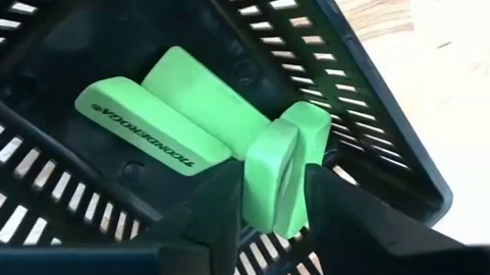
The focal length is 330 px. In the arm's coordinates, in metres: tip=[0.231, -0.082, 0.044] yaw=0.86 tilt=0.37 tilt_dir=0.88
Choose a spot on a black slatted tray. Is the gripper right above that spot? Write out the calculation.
Black slatted tray: pixel (28, 13)
Spot straight below the gripper: (247, 147)
Error right in the picture: about -0.068 m
Error up in the picture: about 0.052 m
Picture right, in the arm's axes = (cos(yaw), sin(yaw)) = (cos(0.86), sin(0.86)) = (0.652, 0.758)
Picture up, in the arm's axes = (-sin(yaw), cos(yaw)) = (-0.758, 0.652)
Move = error right * picture right + error up * picture up = -0.068 * (0.652, 0.758) + 0.052 * (-0.758, 0.652) = (-0.084, -0.018) m
Target = tip + move = (0.231, -0.082) + (-0.084, -0.018) = (0.147, -0.100) m
Length of the move = sqrt((-0.084)^2 + (-0.018)^2) = 0.086 m
Lined up (within 0.02 m)? 0.086 >= 0.02, so no
